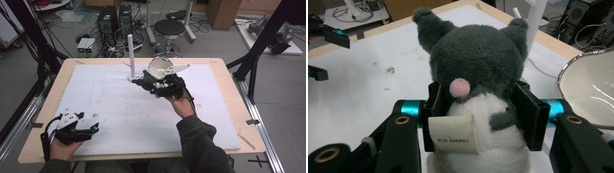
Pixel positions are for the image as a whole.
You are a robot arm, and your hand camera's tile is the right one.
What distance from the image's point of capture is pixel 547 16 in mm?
1702

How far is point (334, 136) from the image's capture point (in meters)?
0.253

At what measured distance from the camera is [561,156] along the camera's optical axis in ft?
0.217

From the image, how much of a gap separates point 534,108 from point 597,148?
24 millimetres

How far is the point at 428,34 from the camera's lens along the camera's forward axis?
0.093 metres

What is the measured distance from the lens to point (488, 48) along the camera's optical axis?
7.2 centimetres

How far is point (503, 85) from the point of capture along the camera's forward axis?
0.072 meters

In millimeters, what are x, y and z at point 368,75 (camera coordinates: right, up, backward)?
(-203, 24, -345)

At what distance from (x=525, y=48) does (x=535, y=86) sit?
0.209 meters

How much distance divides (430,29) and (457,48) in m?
0.033

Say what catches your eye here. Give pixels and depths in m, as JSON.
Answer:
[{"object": "plush toy", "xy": [477, 83], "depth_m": 0.068}, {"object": "white bowl", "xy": [590, 86], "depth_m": 0.244}]

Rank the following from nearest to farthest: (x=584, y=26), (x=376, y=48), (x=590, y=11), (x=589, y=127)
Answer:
1. (x=589, y=127)
2. (x=376, y=48)
3. (x=590, y=11)
4. (x=584, y=26)

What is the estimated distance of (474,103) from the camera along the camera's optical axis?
64 millimetres

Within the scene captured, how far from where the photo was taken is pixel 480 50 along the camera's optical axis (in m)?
0.070

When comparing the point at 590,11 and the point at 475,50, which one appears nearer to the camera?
the point at 475,50

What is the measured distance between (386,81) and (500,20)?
1.177 feet

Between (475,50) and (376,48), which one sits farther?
(376,48)

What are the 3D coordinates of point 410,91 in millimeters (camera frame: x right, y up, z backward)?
(-99, -10, -307)
